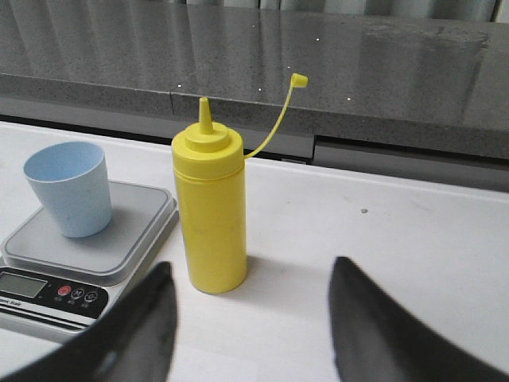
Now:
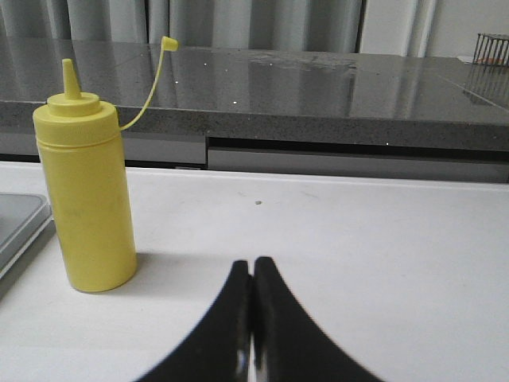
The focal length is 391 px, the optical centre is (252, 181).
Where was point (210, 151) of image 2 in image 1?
[317, 147]
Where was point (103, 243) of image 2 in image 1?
[222, 255]
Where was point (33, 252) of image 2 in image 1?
[159, 244]
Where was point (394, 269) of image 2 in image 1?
out of view
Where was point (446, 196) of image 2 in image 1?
out of view
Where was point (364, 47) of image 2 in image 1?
[503, 12]
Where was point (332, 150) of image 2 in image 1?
[451, 155]
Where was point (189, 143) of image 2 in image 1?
[297, 137]
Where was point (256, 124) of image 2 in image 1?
[370, 127]
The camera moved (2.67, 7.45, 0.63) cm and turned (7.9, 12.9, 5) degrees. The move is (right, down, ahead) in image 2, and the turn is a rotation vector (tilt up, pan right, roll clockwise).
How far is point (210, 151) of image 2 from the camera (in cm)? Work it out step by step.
Same point in image 1: (317, 147)
Lens distortion: small
With the camera's turn undone = (317, 147) rotated by (-7.9, -12.9, -5) degrees = (227, 200)
Shift in y = 200 − 151 = 49 px
Pixels from centre = 200 − 181 = 19 px
Depth = (focal length × move down − pixels from centre × move ahead) / shift = (391 × 7.45 − 19 × 0.63) / 49 = (2912.95 − 11.97) / 49 = 2900.98 / 49 = 59.2 cm
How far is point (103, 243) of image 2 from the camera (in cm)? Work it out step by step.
Same point in image 1: (222, 255)
Lens distortion: small
With the camera's turn undone = (222, 255) rotated by (-7.9, -12.9, -5) degrees = (137, 324)
Shift in y = 324 − 243 = 81 px
Pixels from centre = 324 − 181 = 143 px
Depth = (focal length × move down − pixels from centre × move ahead) / shift = (391 × 7.45 − 143 × 0.63) / 81 = (2912.95 − 90.09) / 81 = 2822.86 / 81 = 34.9 cm
